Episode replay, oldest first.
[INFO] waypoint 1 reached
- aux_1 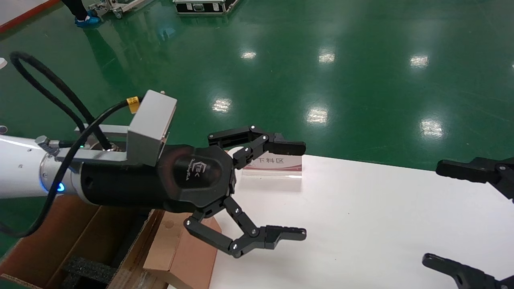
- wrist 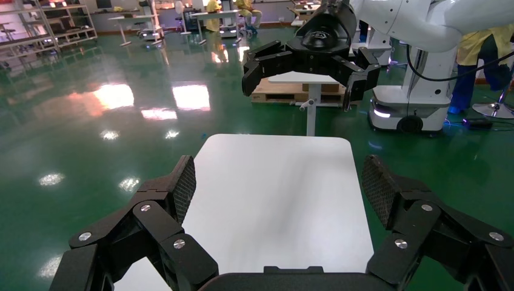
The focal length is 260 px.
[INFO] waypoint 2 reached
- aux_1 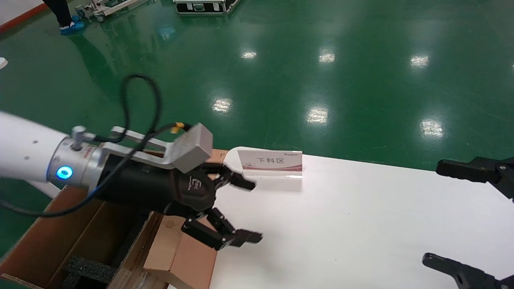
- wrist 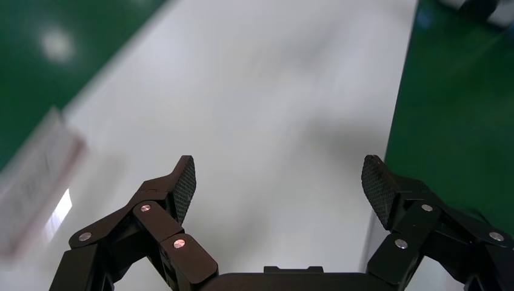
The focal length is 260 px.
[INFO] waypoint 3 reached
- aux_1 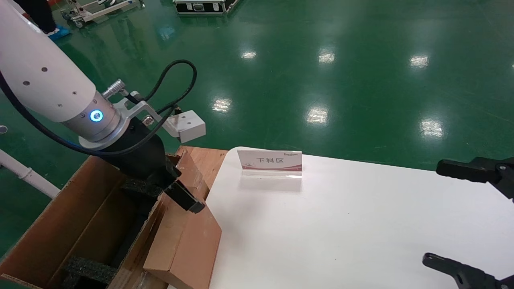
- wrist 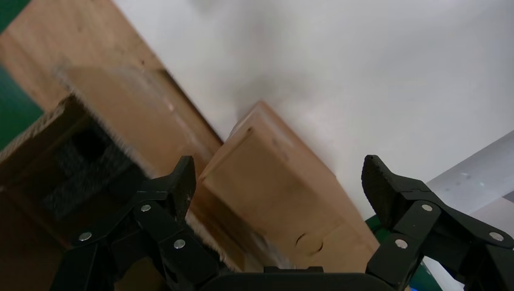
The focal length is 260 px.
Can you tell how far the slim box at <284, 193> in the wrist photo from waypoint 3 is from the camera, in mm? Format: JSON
{"result_mm": 174}
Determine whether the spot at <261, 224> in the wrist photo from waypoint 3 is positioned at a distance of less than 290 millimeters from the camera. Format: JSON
{"result": true}
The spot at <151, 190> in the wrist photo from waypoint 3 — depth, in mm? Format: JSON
{"result_mm": 120}
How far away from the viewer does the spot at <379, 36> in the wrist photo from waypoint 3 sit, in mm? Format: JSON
{"result_mm": 322}
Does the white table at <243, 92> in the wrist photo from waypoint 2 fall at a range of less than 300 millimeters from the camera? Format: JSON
{"result": false}
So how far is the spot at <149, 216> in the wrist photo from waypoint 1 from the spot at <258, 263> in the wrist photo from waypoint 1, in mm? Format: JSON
{"result_mm": 460}
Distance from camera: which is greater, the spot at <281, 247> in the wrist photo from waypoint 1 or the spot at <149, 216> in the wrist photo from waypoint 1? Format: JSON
{"result": "spot at <281, 247> in the wrist photo from waypoint 1"}
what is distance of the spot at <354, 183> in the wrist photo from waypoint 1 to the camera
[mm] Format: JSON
{"result_mm": 703}
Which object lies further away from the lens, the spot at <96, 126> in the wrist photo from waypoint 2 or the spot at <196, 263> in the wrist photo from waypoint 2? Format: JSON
{"result": "spot at <96, 126> in the wrist photo from waypoint 2"}
